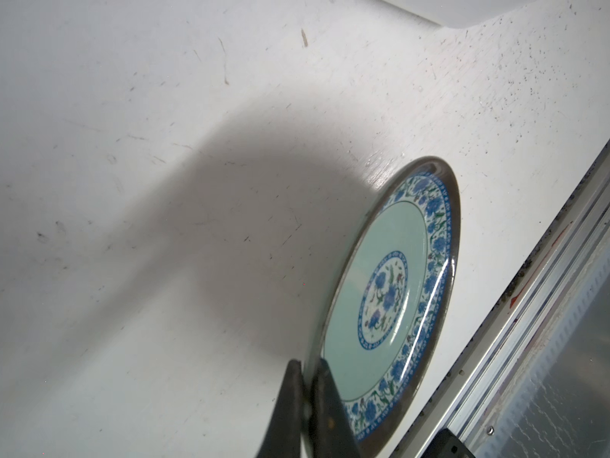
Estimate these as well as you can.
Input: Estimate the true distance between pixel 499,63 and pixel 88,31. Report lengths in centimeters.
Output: approximately 27.3 centimeters
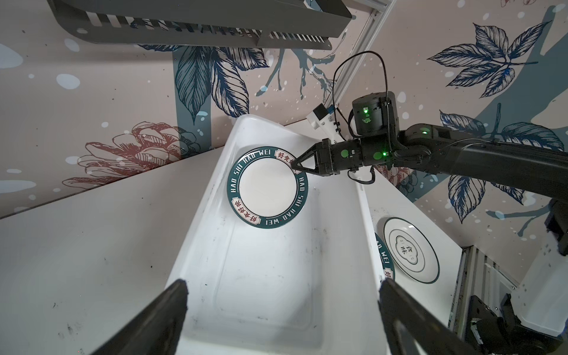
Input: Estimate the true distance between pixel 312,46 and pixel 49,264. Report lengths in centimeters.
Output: approximately 55.6 centimeters
